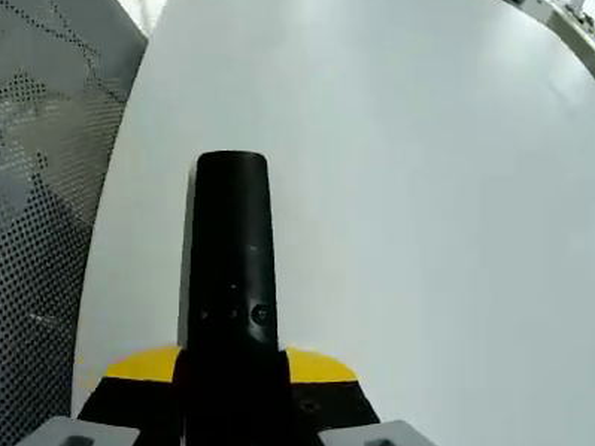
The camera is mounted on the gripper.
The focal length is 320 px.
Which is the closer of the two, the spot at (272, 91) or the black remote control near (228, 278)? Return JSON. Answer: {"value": "black remote control near (228, 278)"}
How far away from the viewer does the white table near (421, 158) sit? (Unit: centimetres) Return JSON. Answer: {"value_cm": 20.4}
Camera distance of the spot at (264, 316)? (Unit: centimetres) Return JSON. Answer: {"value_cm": 11.8}
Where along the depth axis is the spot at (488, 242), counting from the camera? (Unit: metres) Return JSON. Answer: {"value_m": 0.184}
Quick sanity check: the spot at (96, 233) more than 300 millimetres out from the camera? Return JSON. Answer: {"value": false}
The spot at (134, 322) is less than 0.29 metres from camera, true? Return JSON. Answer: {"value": true}
